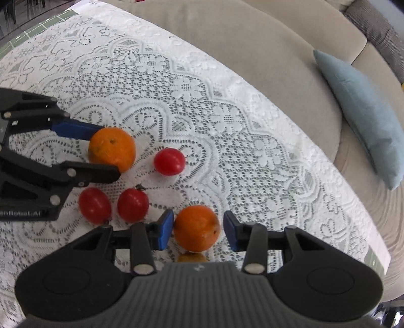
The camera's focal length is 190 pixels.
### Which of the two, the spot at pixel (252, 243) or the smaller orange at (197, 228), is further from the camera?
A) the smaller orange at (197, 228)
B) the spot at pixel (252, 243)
A

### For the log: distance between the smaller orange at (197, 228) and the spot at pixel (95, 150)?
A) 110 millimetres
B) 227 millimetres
A

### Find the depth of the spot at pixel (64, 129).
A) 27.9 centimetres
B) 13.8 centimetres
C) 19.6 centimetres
B

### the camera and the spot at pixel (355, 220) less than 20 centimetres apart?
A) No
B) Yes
A

